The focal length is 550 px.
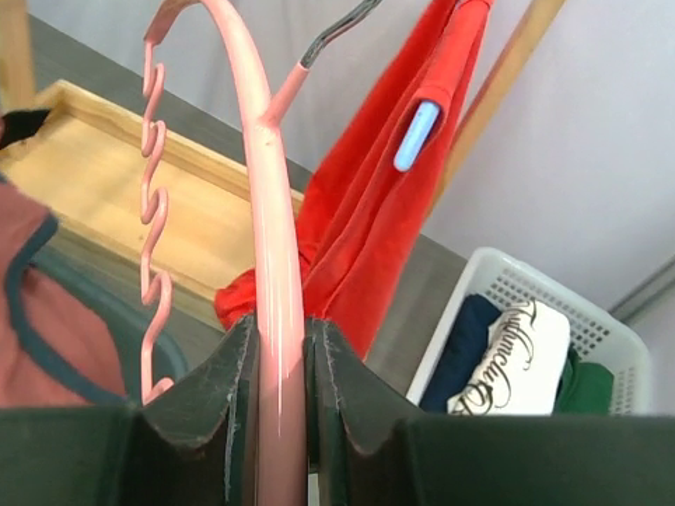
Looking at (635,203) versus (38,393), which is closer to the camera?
(38,393)

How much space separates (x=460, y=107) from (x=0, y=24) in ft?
1.801

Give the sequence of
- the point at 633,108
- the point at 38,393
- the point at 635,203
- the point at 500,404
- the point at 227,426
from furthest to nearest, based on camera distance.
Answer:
1. the point at 635,203
2. the point at 633,108
3. the point at 500,404
4. the point at 38,393
5. the point at 227,426

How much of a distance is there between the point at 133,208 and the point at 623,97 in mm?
633

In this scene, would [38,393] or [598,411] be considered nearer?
[38,393]

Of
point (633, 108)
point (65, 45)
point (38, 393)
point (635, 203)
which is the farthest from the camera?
point (65, 45)

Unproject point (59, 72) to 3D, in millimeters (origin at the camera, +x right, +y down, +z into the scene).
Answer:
(-456, -297, 869)

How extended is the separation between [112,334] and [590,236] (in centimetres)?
64.6

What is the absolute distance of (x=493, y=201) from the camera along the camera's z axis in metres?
0.821

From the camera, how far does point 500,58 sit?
477 mm

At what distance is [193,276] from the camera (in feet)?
2.292

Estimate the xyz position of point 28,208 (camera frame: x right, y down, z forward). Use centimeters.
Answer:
(-24.1, -3.5, 41.1)

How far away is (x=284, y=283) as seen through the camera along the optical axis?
0.125m

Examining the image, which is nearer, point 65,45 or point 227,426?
point 227,426

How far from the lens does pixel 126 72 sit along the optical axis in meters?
0.925

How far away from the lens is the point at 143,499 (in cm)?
4.3

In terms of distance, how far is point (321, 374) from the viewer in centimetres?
9.9

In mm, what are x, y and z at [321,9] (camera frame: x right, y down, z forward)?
(-22, -330, 745)

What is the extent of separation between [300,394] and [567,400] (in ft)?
2.165

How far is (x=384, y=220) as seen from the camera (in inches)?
15.85

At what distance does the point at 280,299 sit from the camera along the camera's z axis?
0.122 metres

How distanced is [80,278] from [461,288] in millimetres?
452

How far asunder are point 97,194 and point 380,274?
474 millimetres
